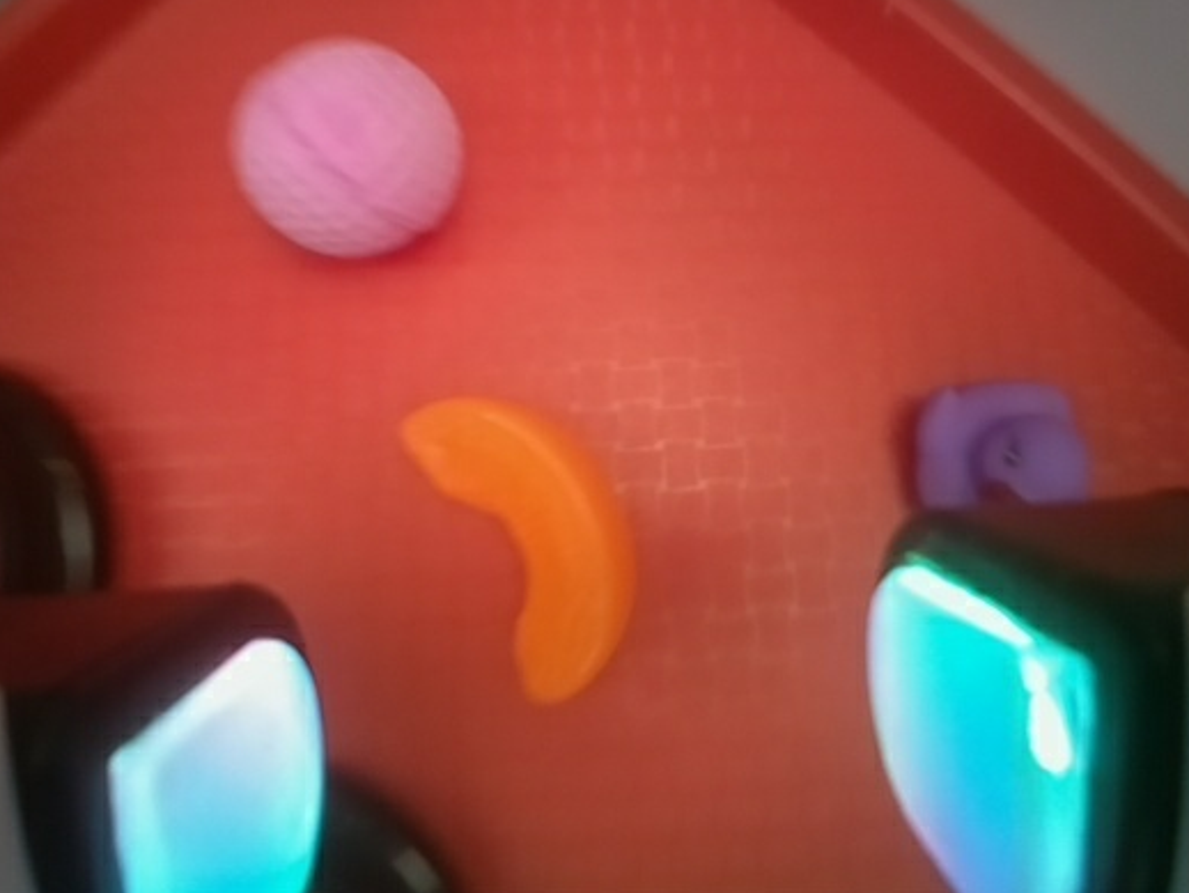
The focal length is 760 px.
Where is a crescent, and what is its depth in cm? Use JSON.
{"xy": [533, 538], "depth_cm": 13.5}
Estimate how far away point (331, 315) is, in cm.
15.3
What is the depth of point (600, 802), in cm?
13.6
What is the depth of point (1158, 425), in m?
0.152
